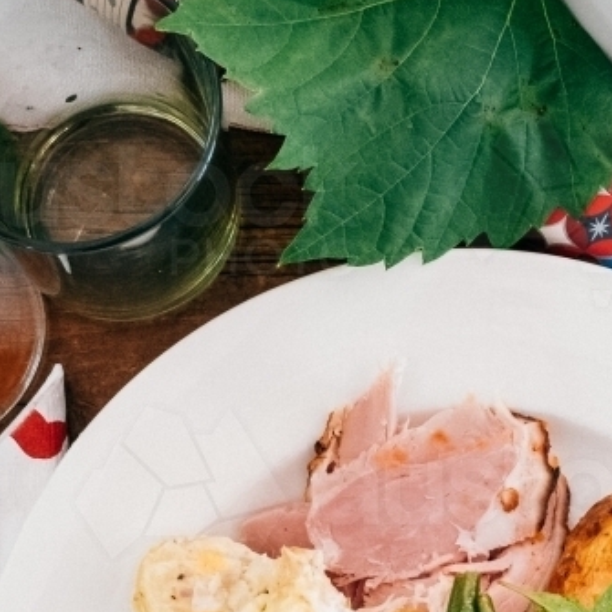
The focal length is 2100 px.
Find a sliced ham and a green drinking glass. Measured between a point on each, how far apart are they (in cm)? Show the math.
Sliced ham: pixel (432, 495), depth ≈ 58.0 cm
Green drinking glass: pixel (88, 141), depth ≈ 60.6 cm
Gap in the image plane ≈ 14.0 cm
Depth gap = 60.6 − 58.0 = 2.6 cm
Distance = √(gap in the image plane² + depth gap²) = √(14.0² + 2.6²) = 14.2 cm
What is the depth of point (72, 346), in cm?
60.7
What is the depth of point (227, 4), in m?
0.550
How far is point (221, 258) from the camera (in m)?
0.605
